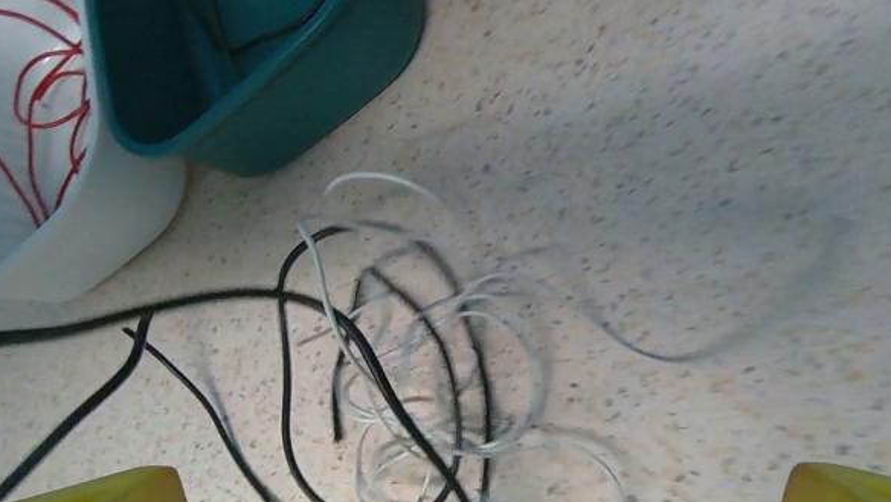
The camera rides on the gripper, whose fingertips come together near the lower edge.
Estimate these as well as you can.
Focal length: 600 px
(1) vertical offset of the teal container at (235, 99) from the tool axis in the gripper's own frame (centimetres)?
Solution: Go 2.8 cm up.
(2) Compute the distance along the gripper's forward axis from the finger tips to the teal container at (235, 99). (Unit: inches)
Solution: Roughly 7.3 in ahead of the tips.
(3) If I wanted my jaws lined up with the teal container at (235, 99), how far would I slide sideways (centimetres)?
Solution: It comes to 10.1 cm left.
